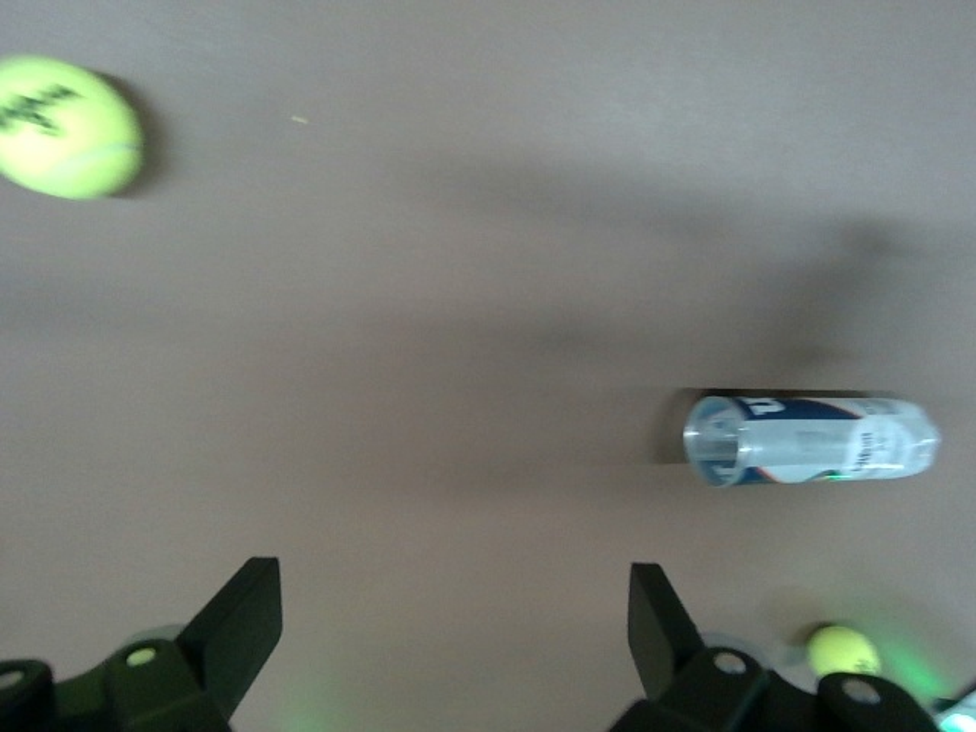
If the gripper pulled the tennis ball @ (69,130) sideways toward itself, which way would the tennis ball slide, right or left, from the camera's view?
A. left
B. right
B

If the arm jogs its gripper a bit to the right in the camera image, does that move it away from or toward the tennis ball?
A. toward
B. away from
B

